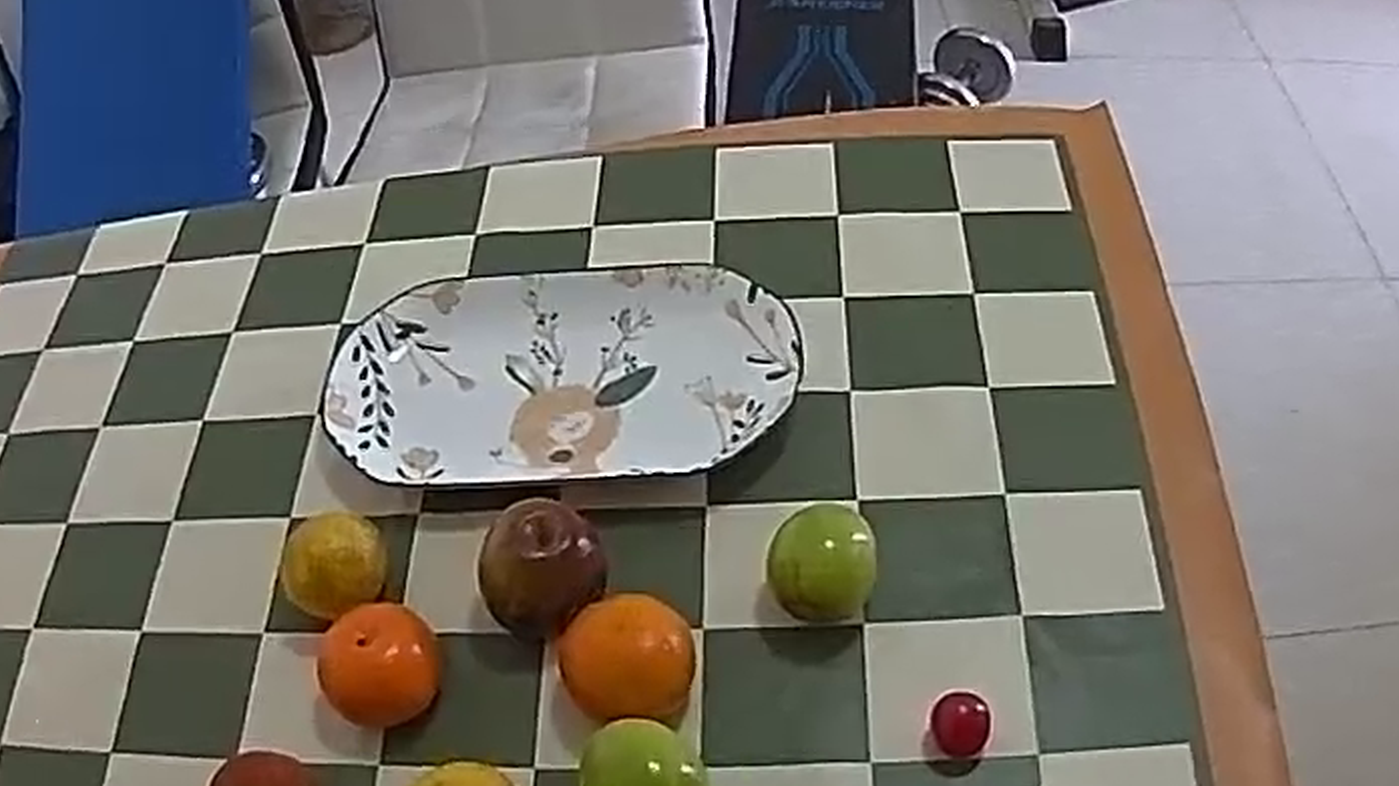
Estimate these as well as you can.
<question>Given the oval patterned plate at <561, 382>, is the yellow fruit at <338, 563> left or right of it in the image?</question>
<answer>left</answer>
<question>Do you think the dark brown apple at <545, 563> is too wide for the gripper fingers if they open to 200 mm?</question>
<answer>no</answer>
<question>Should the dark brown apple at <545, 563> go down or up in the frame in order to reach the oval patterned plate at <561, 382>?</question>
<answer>up</answer>
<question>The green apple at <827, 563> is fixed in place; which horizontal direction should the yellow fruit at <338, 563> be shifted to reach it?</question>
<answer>right</answer>
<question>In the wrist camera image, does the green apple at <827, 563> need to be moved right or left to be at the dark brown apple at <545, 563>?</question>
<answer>left</answer>
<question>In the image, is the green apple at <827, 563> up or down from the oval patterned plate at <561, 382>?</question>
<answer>down</answer>
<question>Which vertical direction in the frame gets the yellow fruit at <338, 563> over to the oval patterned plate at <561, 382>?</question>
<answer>up</answer>
